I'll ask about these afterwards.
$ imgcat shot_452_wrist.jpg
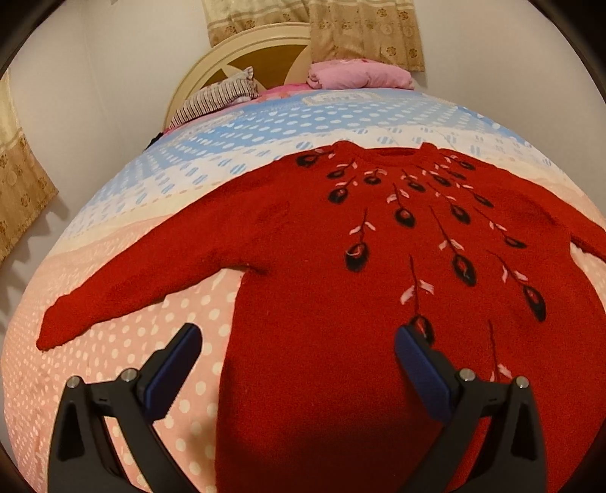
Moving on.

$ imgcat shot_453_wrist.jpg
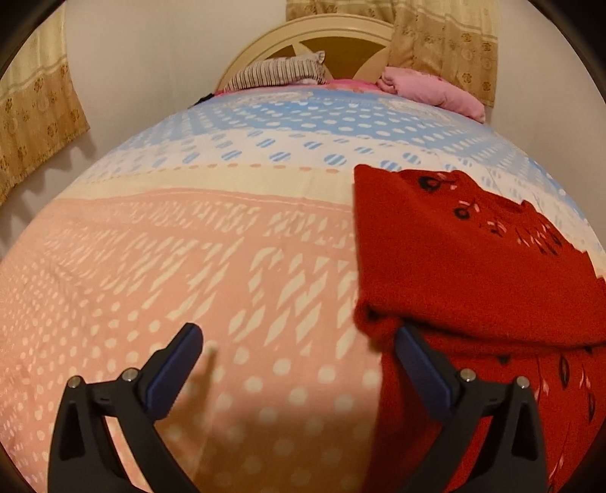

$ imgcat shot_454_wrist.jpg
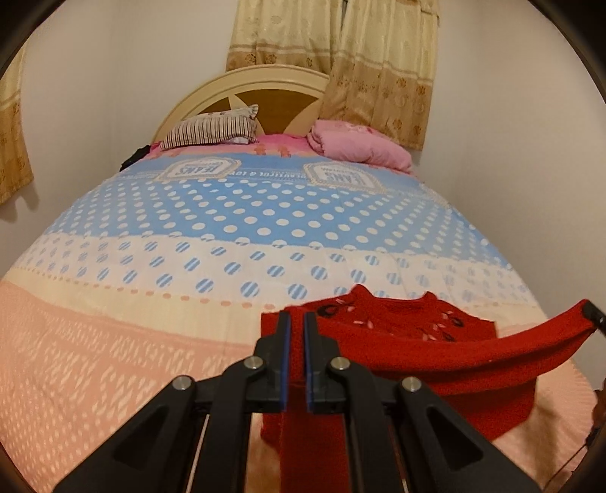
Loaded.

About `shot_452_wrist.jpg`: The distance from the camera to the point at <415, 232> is 0.18 metres.
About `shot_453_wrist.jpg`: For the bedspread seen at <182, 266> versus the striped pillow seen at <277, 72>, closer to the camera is the bedspread.
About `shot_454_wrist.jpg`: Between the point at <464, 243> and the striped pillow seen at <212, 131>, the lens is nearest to the point at <464, 243>.
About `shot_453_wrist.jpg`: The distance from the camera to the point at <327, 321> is 0.13 metres.
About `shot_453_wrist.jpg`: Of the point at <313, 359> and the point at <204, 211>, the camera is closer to the point at <313, 359>.
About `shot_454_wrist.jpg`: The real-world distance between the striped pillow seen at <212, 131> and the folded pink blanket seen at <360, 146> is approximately 0.85 metres.
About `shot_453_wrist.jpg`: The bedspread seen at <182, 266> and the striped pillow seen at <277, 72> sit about 1.39 metres from each other.
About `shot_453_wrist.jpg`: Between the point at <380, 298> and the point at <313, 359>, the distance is 0.05 metres.
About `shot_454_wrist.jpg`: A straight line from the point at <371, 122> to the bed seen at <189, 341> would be 1.67 metres long.
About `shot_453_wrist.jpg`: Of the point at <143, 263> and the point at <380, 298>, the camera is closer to the point at <380, 298>.
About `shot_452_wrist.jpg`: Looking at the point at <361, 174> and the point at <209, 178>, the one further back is the point at <209, 178>.
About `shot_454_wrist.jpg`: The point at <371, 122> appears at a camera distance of 1.36 metres.
